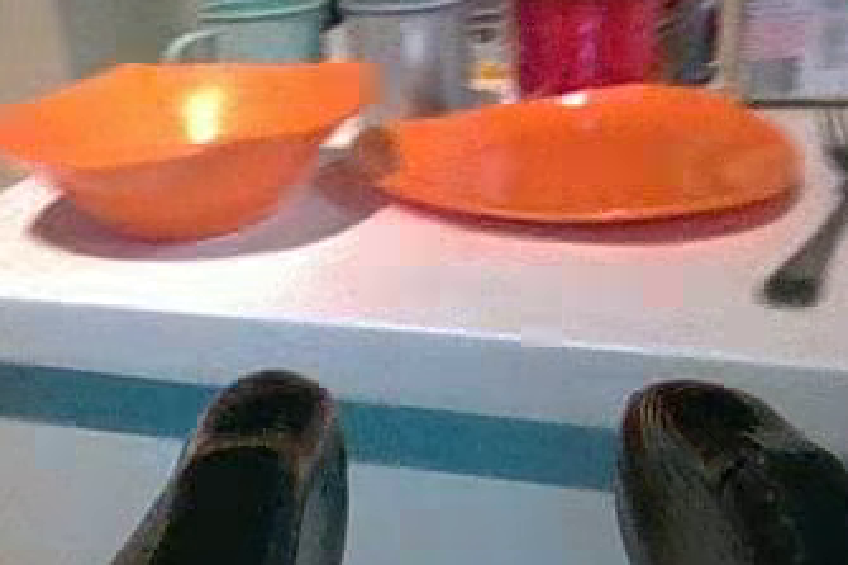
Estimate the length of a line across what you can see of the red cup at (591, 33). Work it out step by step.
Physical size ~ 10.3 cm
Opposite edges: (518, 38), (684, 27)
Apparent size = sqrt((684 - 518)**2 + (38 - 27)**2) = 166 px
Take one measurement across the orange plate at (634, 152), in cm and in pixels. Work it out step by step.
Physical size ~ 20.8 cm
Opposite edges: (374, 182), (782, 136)
Apparent size = sqrt((782 - 374)**2 + (182 - 136)**2) = 411 px
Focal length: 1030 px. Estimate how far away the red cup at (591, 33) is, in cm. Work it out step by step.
Distance = focal length * physical size / apparent size = 1030 * 10.3 / 166 = 63.9 cm
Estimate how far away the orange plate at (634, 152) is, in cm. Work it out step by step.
Distance = focal length * physical size / apparent size = 1030 * 20.8 / 411 = 52.1 cm
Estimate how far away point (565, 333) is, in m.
0.362
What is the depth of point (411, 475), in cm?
42.3
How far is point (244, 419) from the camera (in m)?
0.087
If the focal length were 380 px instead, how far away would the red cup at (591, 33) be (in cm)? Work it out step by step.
Distance = focal length * physical size / apparent size = 380 * 10.3 / 166 = 23.6 cm
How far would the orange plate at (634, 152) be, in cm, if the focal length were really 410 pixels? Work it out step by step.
Distance = focal length * physical size / apparent size = 410 * 20.8 / 411 = 20.7 cm
